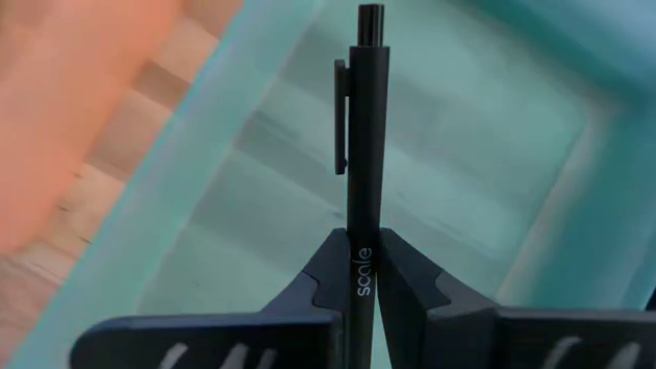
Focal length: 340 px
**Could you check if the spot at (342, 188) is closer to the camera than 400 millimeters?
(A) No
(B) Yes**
B

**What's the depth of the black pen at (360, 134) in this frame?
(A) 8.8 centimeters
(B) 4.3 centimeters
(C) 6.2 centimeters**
A

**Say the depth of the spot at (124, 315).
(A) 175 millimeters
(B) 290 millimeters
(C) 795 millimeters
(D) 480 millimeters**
A

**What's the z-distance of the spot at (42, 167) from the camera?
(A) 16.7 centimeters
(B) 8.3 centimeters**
A

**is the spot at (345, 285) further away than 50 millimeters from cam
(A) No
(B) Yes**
B

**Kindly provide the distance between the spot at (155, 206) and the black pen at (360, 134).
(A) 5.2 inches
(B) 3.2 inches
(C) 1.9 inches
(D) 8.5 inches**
A

